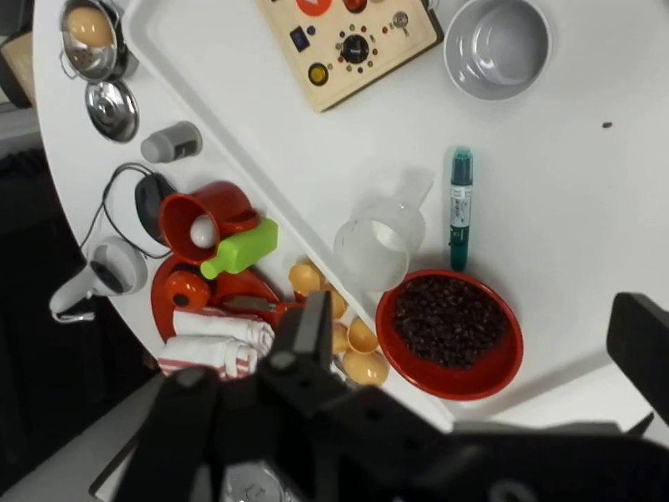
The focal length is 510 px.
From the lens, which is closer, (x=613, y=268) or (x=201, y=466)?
(x=201, y=466)

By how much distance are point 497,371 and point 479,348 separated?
35 mm

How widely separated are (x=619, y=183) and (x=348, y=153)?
28.1 centimetres

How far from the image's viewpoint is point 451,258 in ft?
1.859

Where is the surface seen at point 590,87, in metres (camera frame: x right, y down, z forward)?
(0.231, -0.147, 0.446)

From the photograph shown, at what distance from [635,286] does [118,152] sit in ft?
2.215

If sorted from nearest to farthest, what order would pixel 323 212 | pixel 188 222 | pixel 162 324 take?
1. pixel 323 212
2. pixel 188 222
3. pixel 162 324

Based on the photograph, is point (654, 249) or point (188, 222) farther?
point (188, 222)

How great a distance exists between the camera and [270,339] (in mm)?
711

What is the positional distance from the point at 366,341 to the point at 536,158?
12.76 inches

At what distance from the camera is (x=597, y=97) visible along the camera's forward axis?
44.7cm

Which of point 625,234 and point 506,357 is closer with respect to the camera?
point 625,234

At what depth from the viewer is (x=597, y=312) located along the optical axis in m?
0.526

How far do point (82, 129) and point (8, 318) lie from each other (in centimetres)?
58.3

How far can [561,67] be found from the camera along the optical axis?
0.450 meters

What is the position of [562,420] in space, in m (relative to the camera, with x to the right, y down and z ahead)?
(0.280, 0.207, 0.609)

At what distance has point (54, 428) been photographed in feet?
4.284

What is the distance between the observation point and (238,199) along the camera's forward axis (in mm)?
663

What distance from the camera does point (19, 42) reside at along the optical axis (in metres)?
0.765

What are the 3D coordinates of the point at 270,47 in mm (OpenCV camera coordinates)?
(-70, -226, 572)

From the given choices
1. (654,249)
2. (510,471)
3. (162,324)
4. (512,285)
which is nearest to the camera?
(510,471)

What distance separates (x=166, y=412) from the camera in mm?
100

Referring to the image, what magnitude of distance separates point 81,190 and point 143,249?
0.425ft
